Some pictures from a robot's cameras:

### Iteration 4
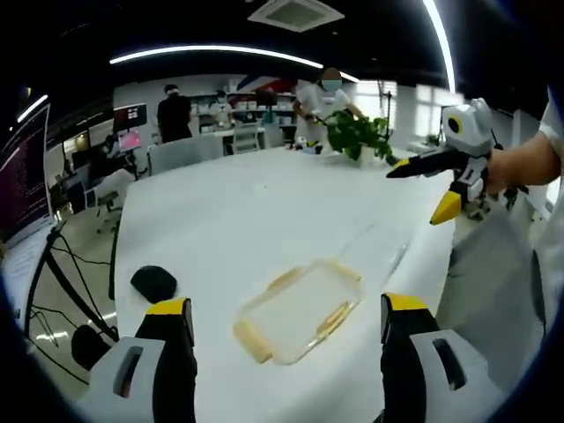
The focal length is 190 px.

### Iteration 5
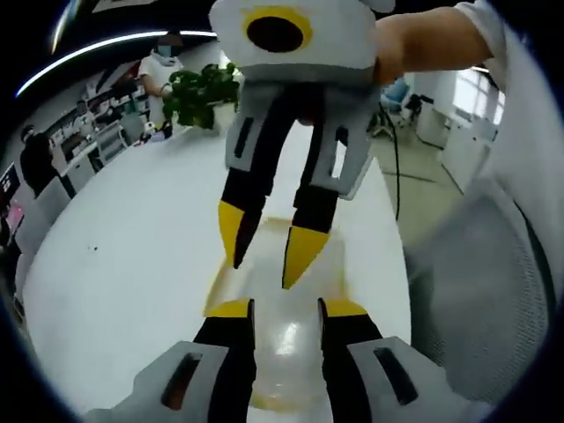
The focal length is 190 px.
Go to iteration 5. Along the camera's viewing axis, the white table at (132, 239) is 27.2 cm out.
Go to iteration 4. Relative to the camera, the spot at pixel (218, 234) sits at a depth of 39.6 cm.
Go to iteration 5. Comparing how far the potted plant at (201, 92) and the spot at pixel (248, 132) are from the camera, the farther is the potted plant at (201, 92).
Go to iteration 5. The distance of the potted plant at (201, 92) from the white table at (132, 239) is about 47.2 cm.
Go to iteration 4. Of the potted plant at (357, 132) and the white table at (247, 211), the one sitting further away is the potted plant.
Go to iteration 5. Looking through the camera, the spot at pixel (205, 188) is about 37.5 cm away.
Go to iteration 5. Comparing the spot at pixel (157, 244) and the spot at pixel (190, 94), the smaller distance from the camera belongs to the spot at pixel (157, 244).
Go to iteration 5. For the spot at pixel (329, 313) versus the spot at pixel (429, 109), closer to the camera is the spot at pixel (329, 313).
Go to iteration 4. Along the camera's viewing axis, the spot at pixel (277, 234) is 40.0 cm out.
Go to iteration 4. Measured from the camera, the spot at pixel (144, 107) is 185.2 cm away.
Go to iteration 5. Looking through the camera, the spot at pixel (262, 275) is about 23.3 cm away.
